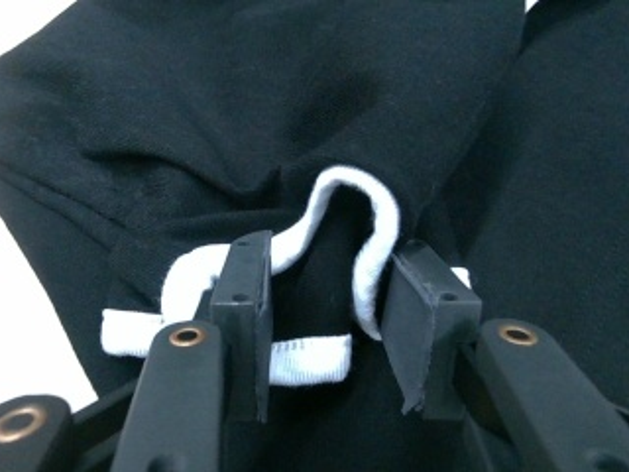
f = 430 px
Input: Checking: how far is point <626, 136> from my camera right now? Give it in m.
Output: 0.169
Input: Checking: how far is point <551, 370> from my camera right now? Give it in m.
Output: 0.063
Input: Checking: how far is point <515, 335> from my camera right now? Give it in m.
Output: 0.073
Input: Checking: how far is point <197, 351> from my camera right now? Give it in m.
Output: 0.066
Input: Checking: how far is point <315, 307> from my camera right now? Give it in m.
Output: 0.105
